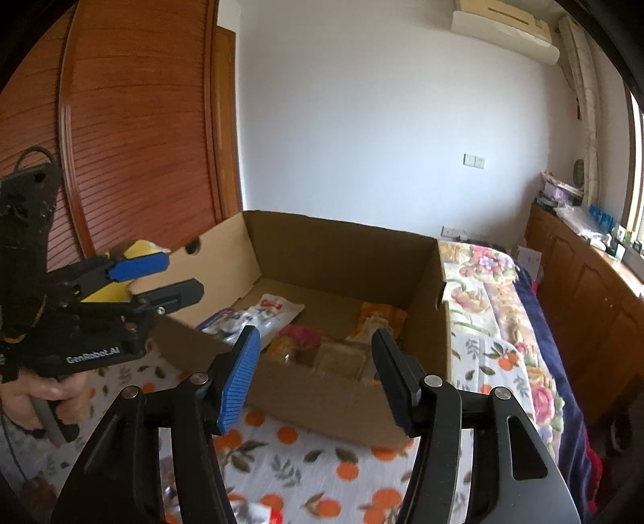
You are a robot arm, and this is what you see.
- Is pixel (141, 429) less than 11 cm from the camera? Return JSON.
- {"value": true}
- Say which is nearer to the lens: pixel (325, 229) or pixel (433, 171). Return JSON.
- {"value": "pixel (325, 229)"}
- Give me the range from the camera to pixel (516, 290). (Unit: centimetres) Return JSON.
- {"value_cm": 78.2}
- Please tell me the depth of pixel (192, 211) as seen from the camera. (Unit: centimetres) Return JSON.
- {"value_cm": 99.1}
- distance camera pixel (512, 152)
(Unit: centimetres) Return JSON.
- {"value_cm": 126.8}
